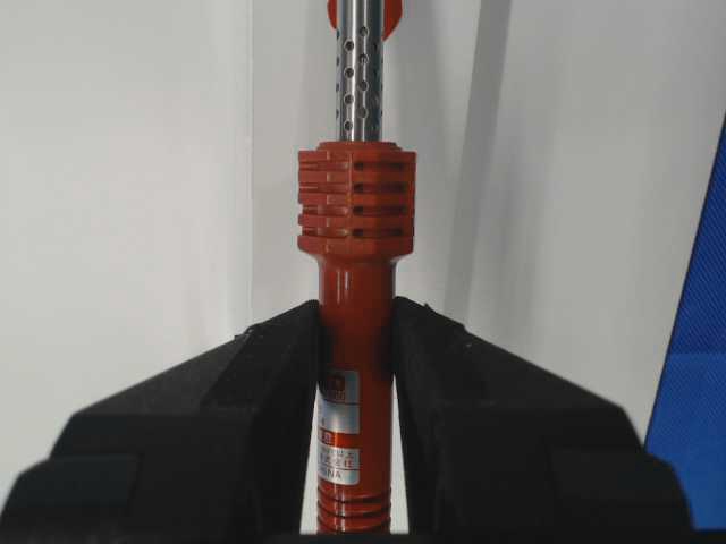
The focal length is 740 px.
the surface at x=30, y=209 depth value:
21.3 centimetres
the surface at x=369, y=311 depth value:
15.3 centimetres
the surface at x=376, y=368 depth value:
15.5 centimetres
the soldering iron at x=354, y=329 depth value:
15.3 centimetres
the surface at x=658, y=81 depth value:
21.2 centimetres
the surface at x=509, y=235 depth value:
22.8 centimetres
